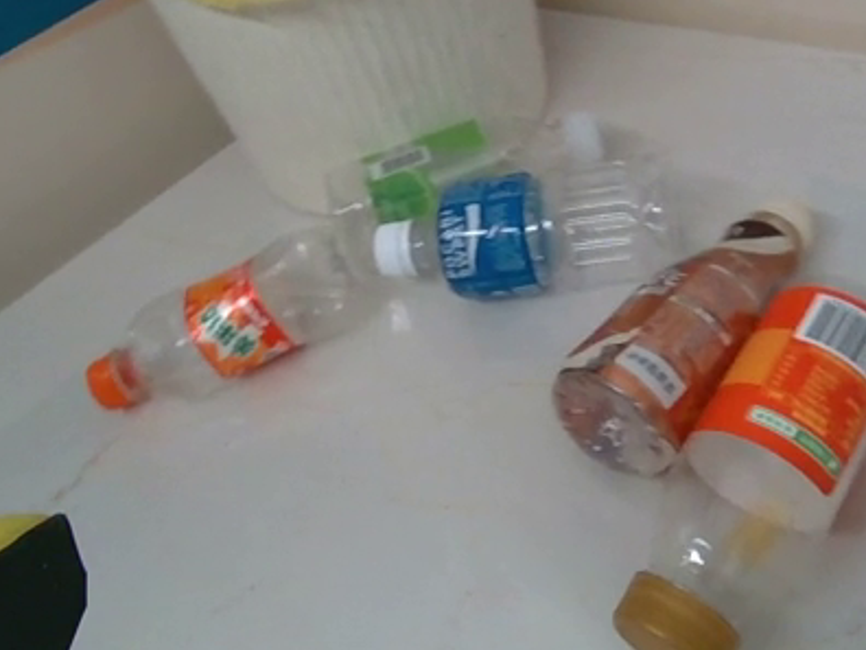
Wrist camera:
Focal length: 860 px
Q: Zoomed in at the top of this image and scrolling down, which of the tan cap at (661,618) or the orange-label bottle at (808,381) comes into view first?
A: The orange-label bottle.
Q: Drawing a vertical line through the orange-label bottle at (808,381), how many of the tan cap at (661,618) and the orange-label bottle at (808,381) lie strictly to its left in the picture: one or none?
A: One.
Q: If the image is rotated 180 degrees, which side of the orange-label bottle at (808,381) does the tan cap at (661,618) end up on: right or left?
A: Right.
